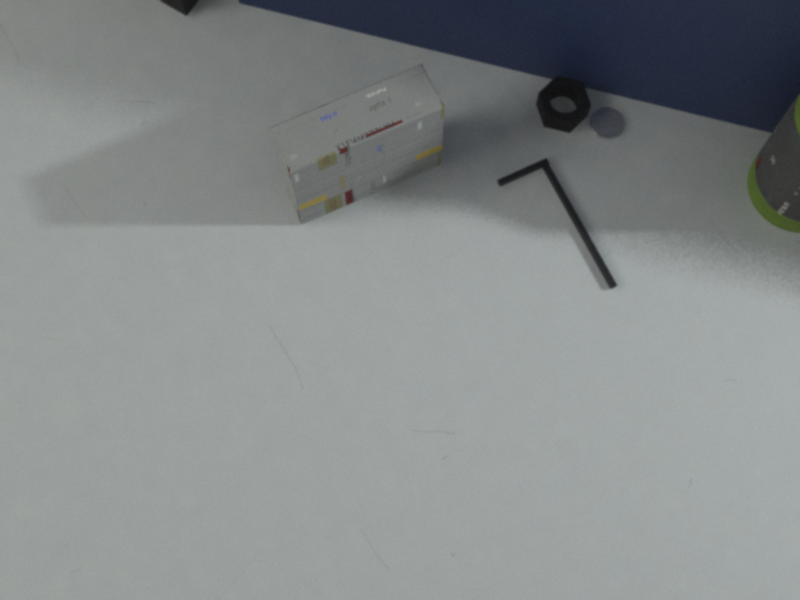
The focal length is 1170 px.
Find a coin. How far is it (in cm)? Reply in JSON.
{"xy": [607, 123], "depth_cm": 64.7}
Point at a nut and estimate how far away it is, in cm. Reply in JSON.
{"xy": [567, 91], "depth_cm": 64.8}
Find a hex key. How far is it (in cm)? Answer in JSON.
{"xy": [569, 210], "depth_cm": 63.0}
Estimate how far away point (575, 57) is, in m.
0.63
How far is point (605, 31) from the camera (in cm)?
59.7
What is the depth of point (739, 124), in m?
0.65
